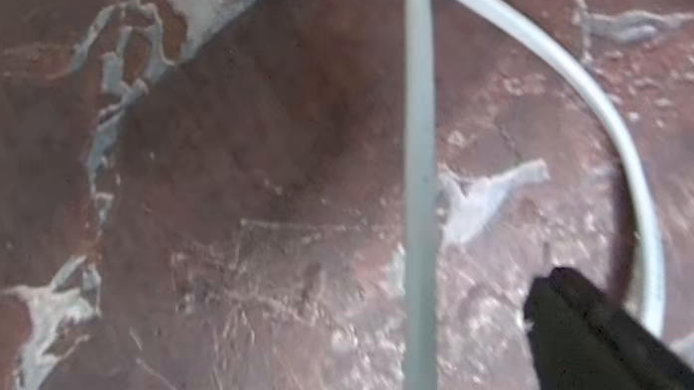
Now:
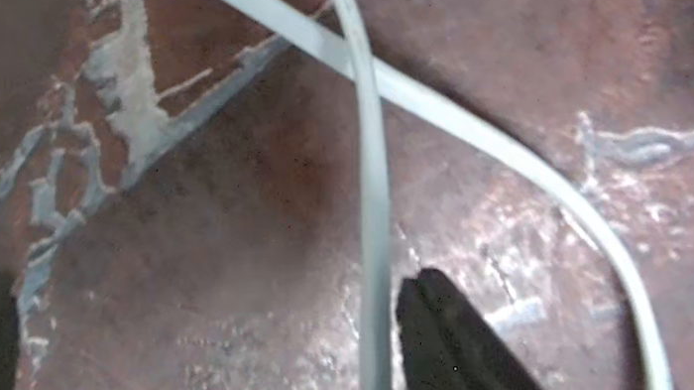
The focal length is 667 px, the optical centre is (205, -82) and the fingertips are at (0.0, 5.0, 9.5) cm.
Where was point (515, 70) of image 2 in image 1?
out of view
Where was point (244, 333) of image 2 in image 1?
[285, 190]
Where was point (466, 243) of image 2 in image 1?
[479, 111]
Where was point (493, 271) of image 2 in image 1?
[503, 136]
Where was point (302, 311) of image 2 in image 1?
[337, 169]
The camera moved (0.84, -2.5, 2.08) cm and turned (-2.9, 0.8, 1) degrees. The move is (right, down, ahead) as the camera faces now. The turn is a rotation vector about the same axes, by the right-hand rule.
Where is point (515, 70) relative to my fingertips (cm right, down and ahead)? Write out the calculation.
In image 1: out of view, so can't triangulate
Depth by eye ≈ 11.7 cm
Right of the camera ≈ 5.4 cm
Down from the camera ≈ 2.5 cm
Offset = (right, down, depth) - fingertips = (5.4, 2.5, 11.7) - (0.0, 5.0, 9.5) = (5.4, -2.5, 2.2) cm
Would the fingertips close on that exact spot? no
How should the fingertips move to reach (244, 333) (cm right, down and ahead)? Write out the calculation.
In image 1: (285, 190)
Lens distortion: small
Without the rotation = (285, 190) rotated by (2.9, -0.8, -1) degrees = (278, 150)
Shift in y = 150 - 333 = -183 px
Pixels from centre = 150 - (-82) = 232 px
Depth = (focal length · move down - pixels from centre · move ahead) / shift = (667 · (-2.5) - 232 · 2.08) / (-183) = (-1667.5 - 482.56) / (-183) = -2150.06 / (-183) = 11.7 cm
Right of the camera ≈ 0.7 cm
Down from the camera ≈ 6.8 cm
Offset = (right, down, depth) - fingertips = (0.7, 6.8, 11.7) - (0.0, 5.0, 9.5) = (0.7, 1.8, 2.2) cm
Would the fingertips close on that exact spot? no
